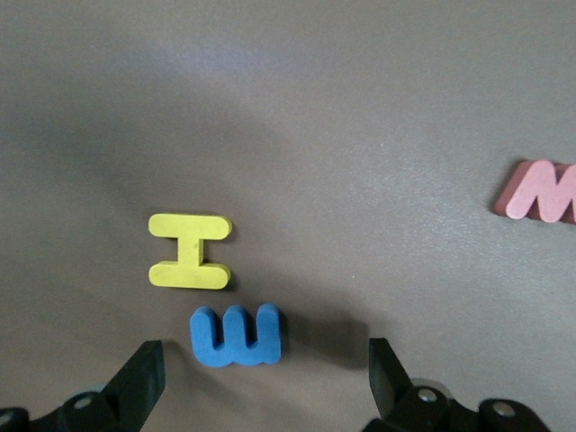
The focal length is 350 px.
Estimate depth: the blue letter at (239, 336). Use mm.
The distance from the camera to the blue letter at (239, 336) is 145 mm.
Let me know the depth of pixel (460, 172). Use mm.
Measured from the camera, pixel (460, 172) is 144 mm away.
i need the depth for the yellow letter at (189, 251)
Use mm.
The distance from the camera to the yellow letter at (189, 251) comes out to 140 mm.
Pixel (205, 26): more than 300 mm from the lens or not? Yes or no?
No
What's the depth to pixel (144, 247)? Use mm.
The range from the camera to pixel (144, 247) is 147 mm.
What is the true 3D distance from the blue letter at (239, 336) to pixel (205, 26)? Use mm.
Taking depth into account, the blue letter at (239, 336) and pixel (205, 26) are 126 mm apart.
